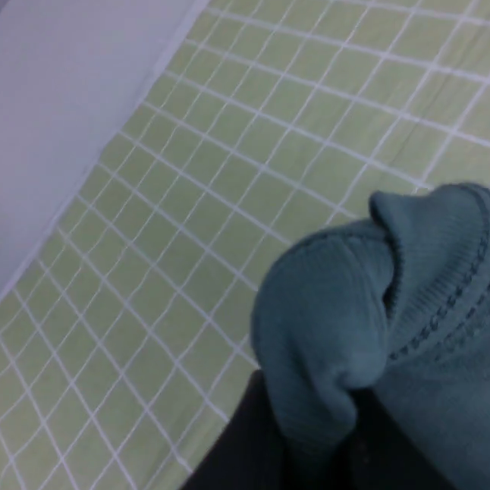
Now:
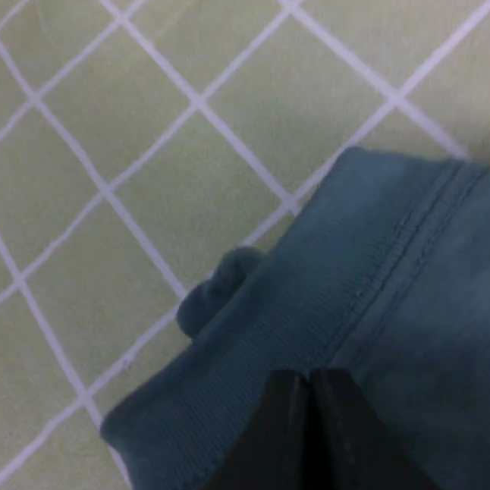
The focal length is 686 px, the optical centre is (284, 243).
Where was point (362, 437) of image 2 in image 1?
on the gripper
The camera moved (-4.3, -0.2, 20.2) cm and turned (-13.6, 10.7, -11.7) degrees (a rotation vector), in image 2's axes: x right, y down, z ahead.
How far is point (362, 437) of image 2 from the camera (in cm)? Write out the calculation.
Match in image 1: it moves with the camera, so can't triangulate
Estimated depth ≈ 9.0 cm
